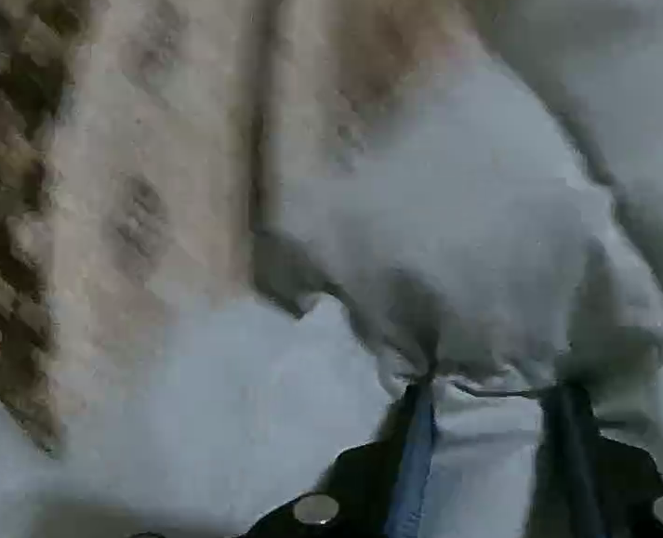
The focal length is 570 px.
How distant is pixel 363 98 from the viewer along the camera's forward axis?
0.212 meters

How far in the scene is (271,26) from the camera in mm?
250

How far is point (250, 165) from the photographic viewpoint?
0.239 metres

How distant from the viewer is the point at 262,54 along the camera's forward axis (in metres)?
0.249

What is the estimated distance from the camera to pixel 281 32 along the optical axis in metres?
0.246

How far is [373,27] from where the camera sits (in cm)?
22.0

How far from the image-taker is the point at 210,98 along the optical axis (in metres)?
0.260
